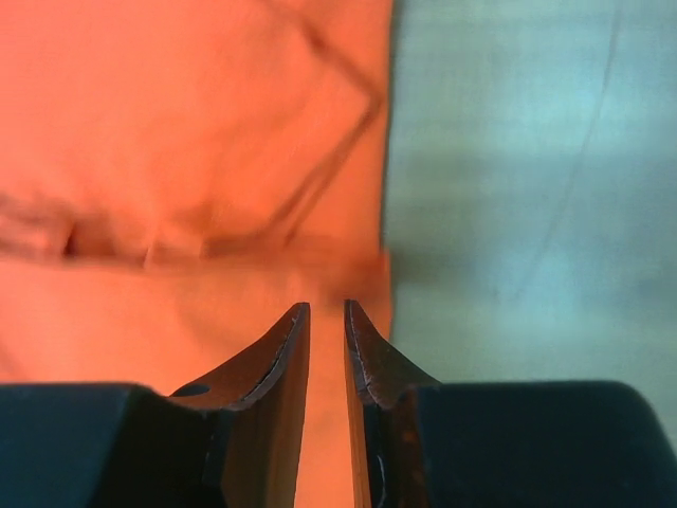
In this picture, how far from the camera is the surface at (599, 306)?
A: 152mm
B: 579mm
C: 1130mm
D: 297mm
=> A
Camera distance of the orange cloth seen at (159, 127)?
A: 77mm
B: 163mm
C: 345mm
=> B
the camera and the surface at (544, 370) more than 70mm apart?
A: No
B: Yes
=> B
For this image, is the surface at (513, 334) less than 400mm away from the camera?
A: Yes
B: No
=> A
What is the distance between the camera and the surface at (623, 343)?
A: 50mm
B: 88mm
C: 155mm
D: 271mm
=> C
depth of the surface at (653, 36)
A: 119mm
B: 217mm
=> A
